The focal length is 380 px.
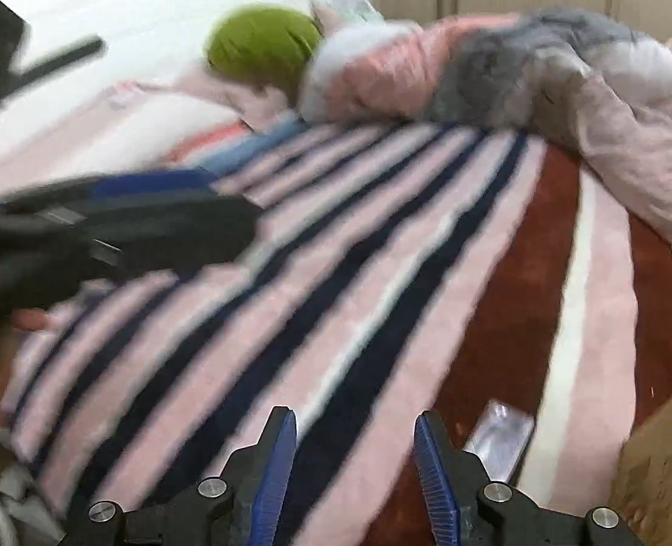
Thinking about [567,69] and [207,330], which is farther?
[567,69]

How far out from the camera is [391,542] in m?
0.169

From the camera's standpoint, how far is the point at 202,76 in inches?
27.63

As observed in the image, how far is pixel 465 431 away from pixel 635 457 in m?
0.119

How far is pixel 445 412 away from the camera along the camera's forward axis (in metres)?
0.227

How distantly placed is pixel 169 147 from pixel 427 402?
1.862 ft

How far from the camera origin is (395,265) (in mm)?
344

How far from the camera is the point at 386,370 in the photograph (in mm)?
258

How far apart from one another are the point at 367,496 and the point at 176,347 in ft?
0.638

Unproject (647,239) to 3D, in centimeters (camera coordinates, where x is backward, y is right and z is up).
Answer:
(-37.7, 41.9, 6.4)

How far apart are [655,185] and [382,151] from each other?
0.429 m

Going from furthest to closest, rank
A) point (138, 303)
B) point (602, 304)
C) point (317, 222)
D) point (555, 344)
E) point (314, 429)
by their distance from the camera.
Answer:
point (317, 222) → point (138, 303) → point (602, 304) → point (555, 344) → point (314, 429)

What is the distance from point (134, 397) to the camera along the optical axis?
9.99 inches

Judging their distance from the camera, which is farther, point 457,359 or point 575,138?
point 575,138

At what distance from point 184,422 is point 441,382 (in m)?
0.185

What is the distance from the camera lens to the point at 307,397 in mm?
248

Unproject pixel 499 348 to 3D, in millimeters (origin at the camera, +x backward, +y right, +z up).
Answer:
(-260, 124, -54)

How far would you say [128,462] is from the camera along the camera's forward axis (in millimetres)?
212

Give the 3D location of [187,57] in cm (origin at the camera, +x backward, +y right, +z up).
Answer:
(-91.3, -43.4, 64.9)

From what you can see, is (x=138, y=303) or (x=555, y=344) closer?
(x=555, y=344)

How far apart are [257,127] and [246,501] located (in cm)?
68.3

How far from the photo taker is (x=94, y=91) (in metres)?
0.713

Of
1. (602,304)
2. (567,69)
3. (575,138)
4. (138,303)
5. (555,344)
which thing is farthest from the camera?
(575,138)
